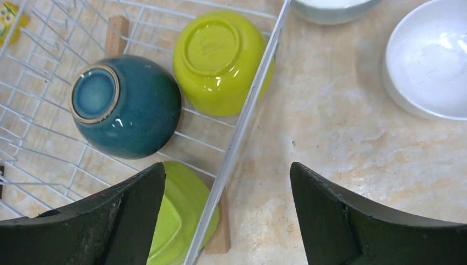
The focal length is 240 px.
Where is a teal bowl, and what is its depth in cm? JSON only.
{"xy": [125, 96], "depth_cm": 23.0}
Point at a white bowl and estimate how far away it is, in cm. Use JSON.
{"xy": [425, 63], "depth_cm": 24.0}
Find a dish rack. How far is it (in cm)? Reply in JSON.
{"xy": [57, 171], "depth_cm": 34.7}
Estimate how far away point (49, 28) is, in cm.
39.4
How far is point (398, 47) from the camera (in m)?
0.230
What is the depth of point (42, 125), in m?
0.368
